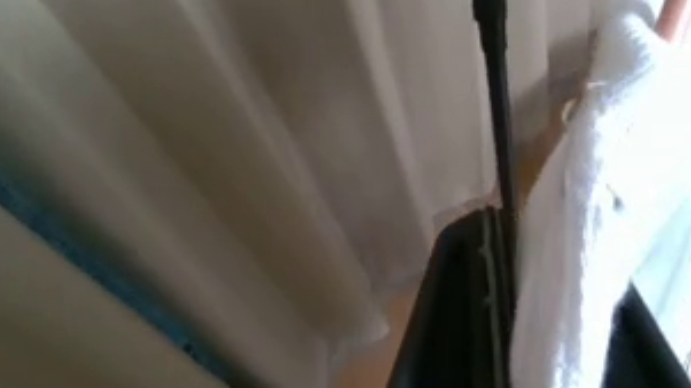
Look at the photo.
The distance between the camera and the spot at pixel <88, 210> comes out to 29.4 inches.
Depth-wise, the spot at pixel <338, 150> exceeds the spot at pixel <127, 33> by 14.6 inches.
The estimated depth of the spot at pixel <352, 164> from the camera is 44.1 inches.
